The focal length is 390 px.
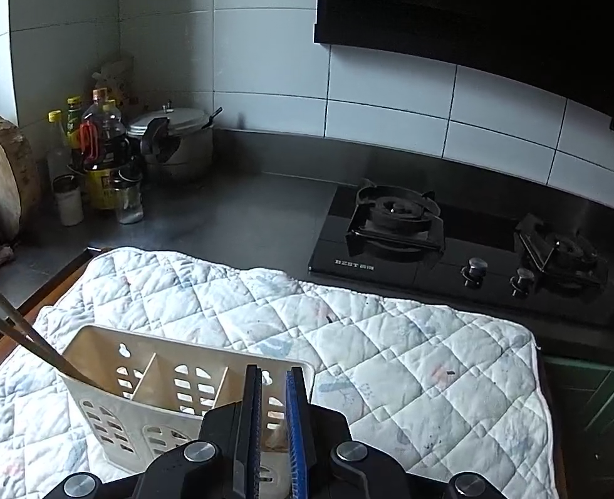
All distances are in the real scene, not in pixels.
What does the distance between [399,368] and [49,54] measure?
1.02 metres

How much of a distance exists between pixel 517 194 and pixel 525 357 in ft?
2.04

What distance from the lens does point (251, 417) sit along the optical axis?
89mm

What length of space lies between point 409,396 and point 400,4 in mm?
820

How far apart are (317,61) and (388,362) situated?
30.97 inches

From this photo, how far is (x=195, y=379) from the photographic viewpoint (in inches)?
11.63

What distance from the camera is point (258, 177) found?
1058 millimetres

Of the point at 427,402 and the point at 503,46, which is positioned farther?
the point at 503,46

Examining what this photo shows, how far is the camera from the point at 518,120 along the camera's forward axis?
880mm

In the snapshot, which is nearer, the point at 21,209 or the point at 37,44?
the point at 21,209

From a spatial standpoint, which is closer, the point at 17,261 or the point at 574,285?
the point at 17,261

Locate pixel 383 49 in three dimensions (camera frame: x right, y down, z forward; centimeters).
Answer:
(19.1, -48.1, 82.8)

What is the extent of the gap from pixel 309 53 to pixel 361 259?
0.57 m

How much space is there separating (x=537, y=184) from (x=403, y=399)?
0.82 meters

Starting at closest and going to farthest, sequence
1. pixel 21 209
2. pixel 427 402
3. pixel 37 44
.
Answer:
pixel 427 402
pixel 21 209
pixel 37 44

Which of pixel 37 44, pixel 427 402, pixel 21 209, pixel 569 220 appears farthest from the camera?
pixel 569 220

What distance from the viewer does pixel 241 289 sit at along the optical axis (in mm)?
571

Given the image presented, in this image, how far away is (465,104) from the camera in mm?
901

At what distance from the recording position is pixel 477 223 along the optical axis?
93.0 centimetres

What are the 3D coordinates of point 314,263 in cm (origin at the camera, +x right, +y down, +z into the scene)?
(1.4, 2.5, 70.0)

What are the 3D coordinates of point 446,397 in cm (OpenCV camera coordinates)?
(17.3, 17.5, 42.4)

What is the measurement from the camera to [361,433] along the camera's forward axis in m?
0.37

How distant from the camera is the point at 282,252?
0.72 metres
